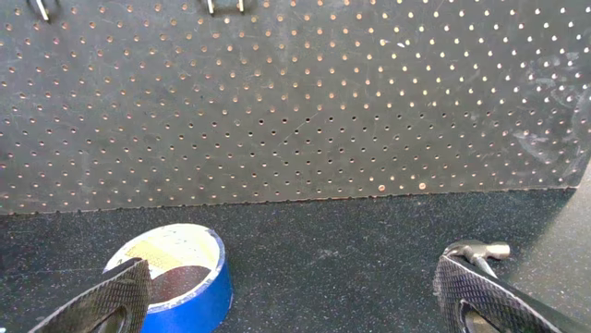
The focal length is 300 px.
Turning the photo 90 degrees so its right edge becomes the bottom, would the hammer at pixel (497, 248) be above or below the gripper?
below
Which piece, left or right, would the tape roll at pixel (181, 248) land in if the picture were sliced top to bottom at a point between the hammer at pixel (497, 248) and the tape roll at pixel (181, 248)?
left
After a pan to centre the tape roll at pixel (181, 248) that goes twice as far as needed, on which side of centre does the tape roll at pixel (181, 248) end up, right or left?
right
